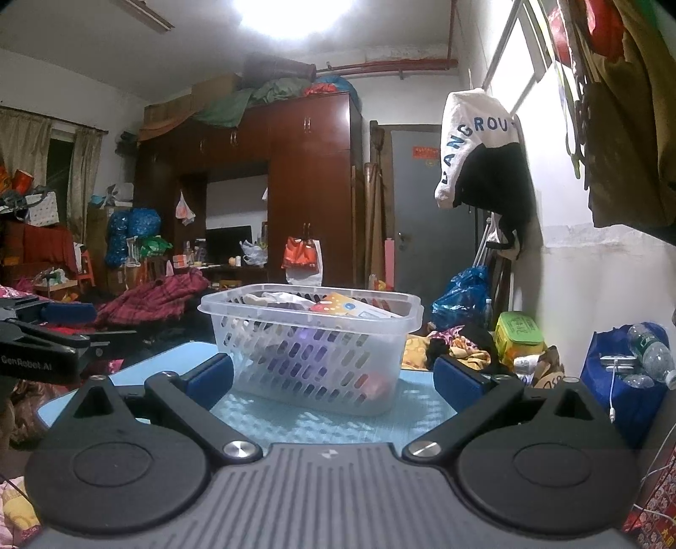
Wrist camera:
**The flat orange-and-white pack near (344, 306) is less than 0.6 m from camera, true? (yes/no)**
yes

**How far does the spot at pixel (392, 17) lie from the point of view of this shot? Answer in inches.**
Around 83.2 in.

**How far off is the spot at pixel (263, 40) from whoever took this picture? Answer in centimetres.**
The camera is 250.3 cm from the spot at pixel (263, 40).

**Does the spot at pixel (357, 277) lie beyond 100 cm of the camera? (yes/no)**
yes

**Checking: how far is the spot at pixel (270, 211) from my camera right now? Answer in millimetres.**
It's roughly 2708 mm from the lens.

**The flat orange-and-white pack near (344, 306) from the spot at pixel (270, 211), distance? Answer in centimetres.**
About 243.9 cm, straight-line.

